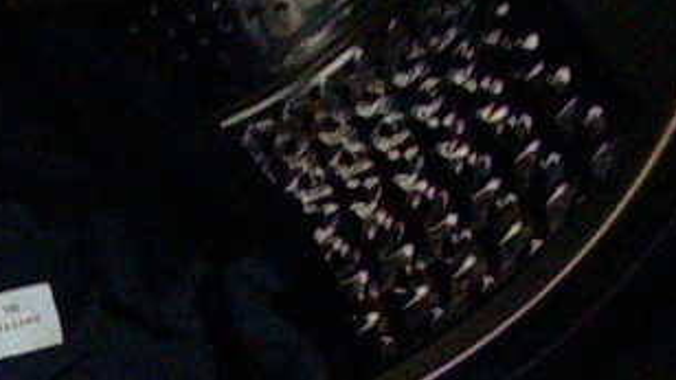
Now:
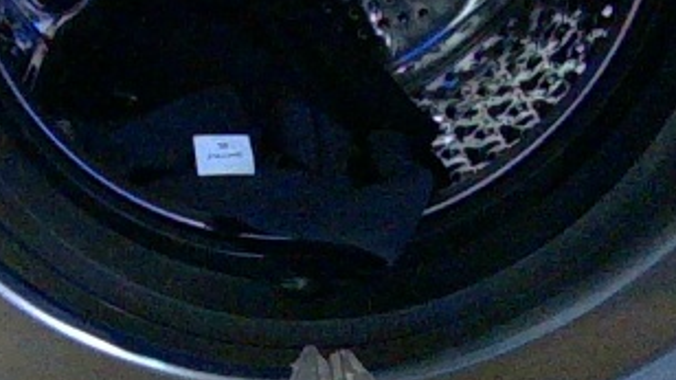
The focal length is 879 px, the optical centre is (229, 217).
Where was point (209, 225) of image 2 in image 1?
out of view
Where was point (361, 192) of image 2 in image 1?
out of view
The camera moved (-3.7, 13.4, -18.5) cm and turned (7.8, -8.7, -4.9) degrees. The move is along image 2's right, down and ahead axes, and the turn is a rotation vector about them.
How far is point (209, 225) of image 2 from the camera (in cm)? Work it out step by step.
Same point in image 1: out of view, so can't triangulate
Estimated depth ~ 50.2 cm
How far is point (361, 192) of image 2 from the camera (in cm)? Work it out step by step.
Same point in image 1: out of view, so can't triangulate
Estimated depth ~ 51.8 cm
